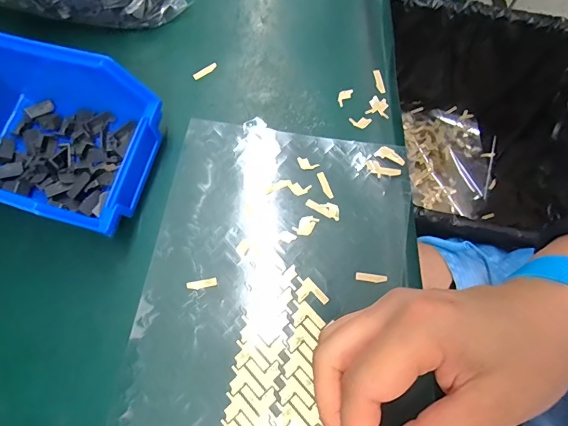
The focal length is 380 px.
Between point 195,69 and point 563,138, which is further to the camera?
point 563,138

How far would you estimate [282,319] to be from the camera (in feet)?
0.88

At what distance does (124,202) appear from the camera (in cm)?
27.1

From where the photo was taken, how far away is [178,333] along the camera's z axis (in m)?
0.27

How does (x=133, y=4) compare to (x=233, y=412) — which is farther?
(x=133, y=4)

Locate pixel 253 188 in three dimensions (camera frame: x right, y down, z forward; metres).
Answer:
(-0.023, -0.019, 0.297)

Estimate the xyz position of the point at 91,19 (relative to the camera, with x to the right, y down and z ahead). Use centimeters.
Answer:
(-16.1, -16.2, 32.3)

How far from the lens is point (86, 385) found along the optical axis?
0.26 meters

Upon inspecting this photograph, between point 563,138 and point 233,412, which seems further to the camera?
point 563,138

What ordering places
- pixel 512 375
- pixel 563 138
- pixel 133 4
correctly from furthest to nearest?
1. pixel 563 138
2. pixel 133 4
3. pixel 512 375

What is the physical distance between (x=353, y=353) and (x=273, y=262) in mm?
119

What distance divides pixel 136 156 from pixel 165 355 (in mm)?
141

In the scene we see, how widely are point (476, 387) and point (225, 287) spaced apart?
173mm

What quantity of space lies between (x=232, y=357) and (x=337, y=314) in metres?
0.08

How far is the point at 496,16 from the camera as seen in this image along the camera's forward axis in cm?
50.9

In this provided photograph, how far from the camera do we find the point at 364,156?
297 millimetres

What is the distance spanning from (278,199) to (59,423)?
21.2 cm

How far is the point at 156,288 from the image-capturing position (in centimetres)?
28.0

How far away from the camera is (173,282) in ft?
0.92

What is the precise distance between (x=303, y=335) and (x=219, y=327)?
59mm

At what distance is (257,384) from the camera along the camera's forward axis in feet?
0.85

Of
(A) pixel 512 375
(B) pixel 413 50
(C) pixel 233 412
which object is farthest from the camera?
(B) pixel 413 50

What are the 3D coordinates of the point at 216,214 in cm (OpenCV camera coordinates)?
(-5.1, 0.1, 29.3)
